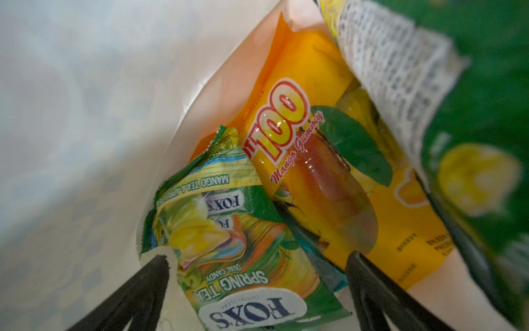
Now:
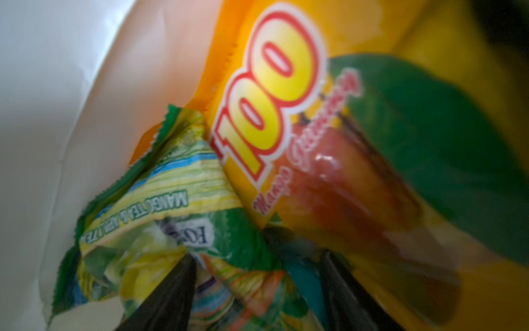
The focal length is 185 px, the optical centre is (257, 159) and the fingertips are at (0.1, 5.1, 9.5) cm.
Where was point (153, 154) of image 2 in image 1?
[207, 152]
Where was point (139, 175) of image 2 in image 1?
[195, 165]
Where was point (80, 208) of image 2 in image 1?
[159, 185]
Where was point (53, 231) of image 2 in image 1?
[149, 200]
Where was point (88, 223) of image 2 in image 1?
[161, 194]
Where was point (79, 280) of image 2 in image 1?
[154, 230]
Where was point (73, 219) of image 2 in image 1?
[154, 192]
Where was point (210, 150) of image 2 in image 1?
[242, 153]
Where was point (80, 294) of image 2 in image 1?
[154, 239]
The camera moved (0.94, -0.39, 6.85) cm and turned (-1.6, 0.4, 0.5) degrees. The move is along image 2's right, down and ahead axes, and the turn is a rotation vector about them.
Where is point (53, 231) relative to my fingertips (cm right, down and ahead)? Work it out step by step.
Match in image 1: (149, 200)
Lens distortion: small
Without the rotation = (149, 200) rotated by (1.6, -0.4, -0.5) degrees = (148, 196)
Parallax in x = 148 - 53 = 95 px
Pixels from centre = 148 - 257 = -109 px
Depth = (focal length · move right - pixels from centre · move ahead) / parallax = (185 · 0.94 - (-109) · 6.85) / 95 = (173.9 - (-746.65)) / 95 = 920.55 / 95 = 9.7 cm
Right of the camera ≈ -10.7 cm
Down from the camera ≈ 3.6 cm
Offset = (right, down, depth) - fingertips = (-10.7, 3.6, 9.7) - (0.1, 5.1, 9.5) = (-10.8, -1.5, 0.2) cm
Between the fingers? no
